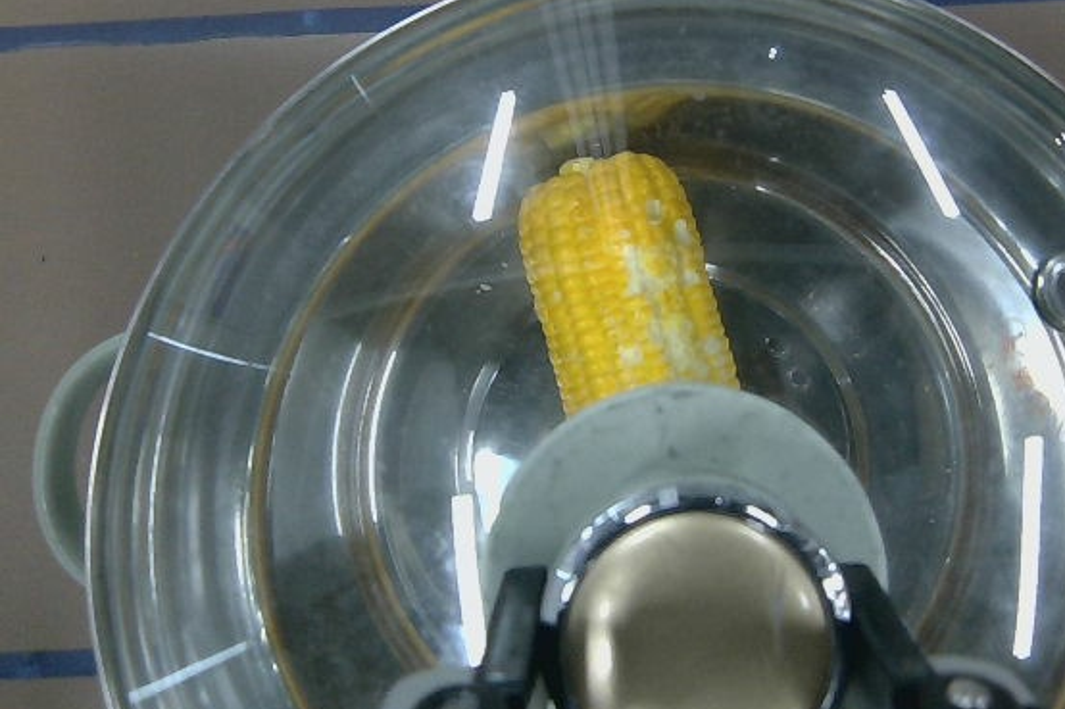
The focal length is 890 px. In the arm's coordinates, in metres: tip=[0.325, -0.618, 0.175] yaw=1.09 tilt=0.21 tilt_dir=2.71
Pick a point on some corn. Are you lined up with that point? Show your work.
Corn: at (625, 306)
Spot straight below the gripper: (686, 620)
Offset right in the picture ≈ -0.012 m
Offset up in the picture ≈ 0.064 m
Picture right, in the arm's axes = (cos(yaw), sin(yaw)) = (cos(1.09), sin(1.09)) = (0.462, 0.887)
Picture up, in the arm's axes = (-sin(yaw), cos(yaw)) = (-0.887, 0.462)
Move = offset right × picture right + offset up × picture up = -0.012 × (0.462, 0.887) + 0.064 × (-0.887, 0.462) = (-0.062, 0.019) m
Goal = tip + move = (0.325, -0.618) + (-0.062, 0.019) = (0.263, -0.599) m
Distance to move = √((-0.062)² + 0.019²) = 0.065 m
Lined up (within 0.02 m)? 0.065 ≥ 0.02, so no
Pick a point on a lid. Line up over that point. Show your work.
Lid: at (954, 281)
Spot straight below the gripper: (686, 620)
Offset right in the picture ≈ 0.078 m
Offset up in the picture ≈ 0.070 m
Picture right, in the arm's axes = (cos(yaw), sin(yaw)) = (cos(1.09), sin(1.09)) = (0.462, 0.887)
Picture up, in the arm's axes = (-sin(yaw), cos(yaw)) = (-0.887, 0.462)
Move = offset right × picture right + offset up × picture up = 0.078 × (0.462, 0.887) + 0.070 × (-0.887, 0.462) = (-0.026, 0.102) m
Goal = tip + move = (0.325, -0.618) + (-0.026, 0.102) = (0.299, -0.516) m
Distance to move = √((-0.026)² + 0.102²) = 0.105 m
Lined up to begin with (within 0.02 m)? 0.105 ≥ 0.02, so no
